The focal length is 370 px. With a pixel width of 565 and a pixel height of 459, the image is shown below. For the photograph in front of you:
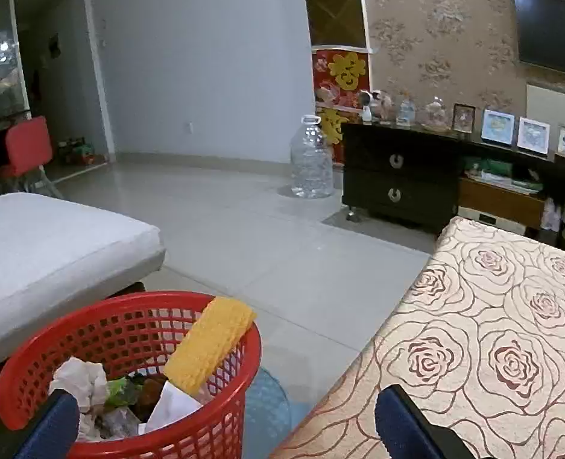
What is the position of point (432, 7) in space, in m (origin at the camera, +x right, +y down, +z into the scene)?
(0.743, -1.083, 1.451)

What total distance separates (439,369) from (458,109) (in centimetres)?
127.2

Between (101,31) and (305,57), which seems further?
(101,31)

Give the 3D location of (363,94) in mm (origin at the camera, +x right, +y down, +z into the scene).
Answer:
(357, -585, 1512)

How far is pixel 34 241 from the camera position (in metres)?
0.548

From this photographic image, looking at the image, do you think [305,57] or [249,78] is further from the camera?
[249,78]

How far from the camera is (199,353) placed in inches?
9.94

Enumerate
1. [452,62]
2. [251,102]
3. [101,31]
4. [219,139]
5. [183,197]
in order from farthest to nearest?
1. [101,31]
2. [219,139]
3. [251,102]
4. [183,197]
5. [452,62]

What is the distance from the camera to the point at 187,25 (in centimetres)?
237.1

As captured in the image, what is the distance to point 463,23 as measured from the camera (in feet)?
4.565

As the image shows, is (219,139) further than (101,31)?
No

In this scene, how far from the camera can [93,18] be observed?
9.672 feet

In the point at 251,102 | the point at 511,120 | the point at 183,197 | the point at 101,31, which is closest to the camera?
the point at 511,120

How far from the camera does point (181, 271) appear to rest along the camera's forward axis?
1.330 meters

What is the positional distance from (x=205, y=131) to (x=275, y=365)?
2174 millimetres

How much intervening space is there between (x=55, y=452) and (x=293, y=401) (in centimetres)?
76.2

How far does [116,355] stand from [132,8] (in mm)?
3251

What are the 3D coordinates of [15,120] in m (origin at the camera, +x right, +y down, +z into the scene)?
(-2.211, -1.053, 2.508)

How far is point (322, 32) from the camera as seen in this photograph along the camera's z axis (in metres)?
1.822

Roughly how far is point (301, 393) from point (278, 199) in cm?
131.0

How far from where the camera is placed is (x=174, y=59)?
101.41 inches

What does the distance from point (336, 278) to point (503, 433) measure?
100.3cm

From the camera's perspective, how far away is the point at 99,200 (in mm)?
2329
